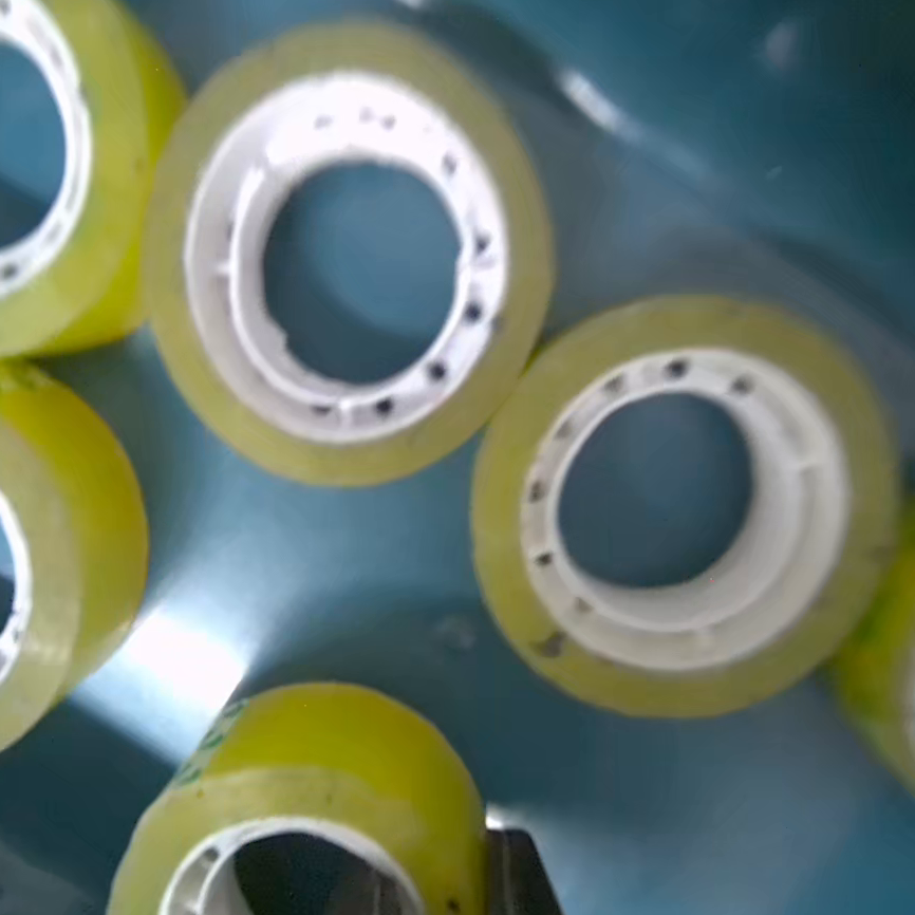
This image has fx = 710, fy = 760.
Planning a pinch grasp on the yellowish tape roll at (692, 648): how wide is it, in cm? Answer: 4.7 centimetres
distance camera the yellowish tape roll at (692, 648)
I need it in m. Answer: 0.086 metres
